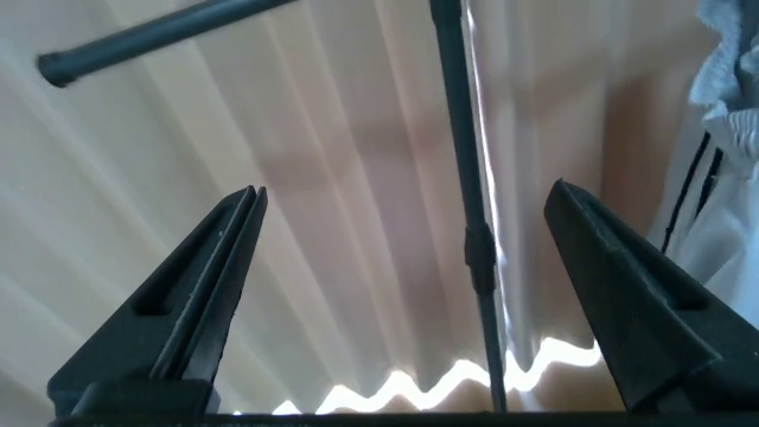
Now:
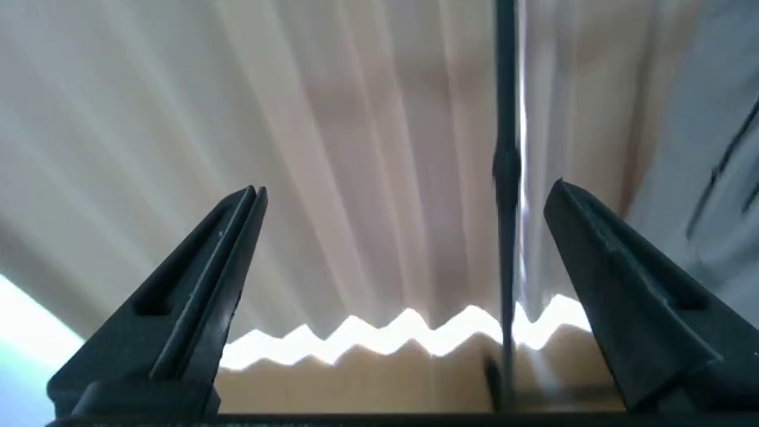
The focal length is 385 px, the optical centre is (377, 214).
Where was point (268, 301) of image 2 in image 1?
[244, 380]
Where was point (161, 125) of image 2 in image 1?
[106, 214]
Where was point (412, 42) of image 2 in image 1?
[367, 108]
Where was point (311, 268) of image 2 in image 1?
[287, 341]
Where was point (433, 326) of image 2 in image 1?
[424, 389]
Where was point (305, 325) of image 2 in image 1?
[288, 401]
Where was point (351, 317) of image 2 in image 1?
[337, 387]
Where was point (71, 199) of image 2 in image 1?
[9, 300]
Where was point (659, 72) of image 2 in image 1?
[618, 113]
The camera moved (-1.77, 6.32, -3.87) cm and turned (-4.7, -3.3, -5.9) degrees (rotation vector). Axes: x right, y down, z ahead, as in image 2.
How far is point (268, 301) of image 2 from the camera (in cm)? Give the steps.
Same point in image 1: (244, 380)
Lens distortion: small
With the camera's turn undone = (244, 380) rotated by (4.7, 3.3, 5.9) degrees = (258, 329)
Disparity in y = 329 - 301 = 28 px
Pixels from centre = 329 - 214 = 115 px
Depth = (focal length · move down - pixels from centre · move ahead) / disparity = (385 · 6.32 - 115 · (-3.87)) / 28 = (2433.2 - (-445.05)) / 28 = 2878.25 / 28 = 102.8 cm
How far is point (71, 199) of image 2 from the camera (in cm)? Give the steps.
Same point in image 1: (9, 300)
Lens distortion: too large to triangulate
Depth ≈ 79.5 cm
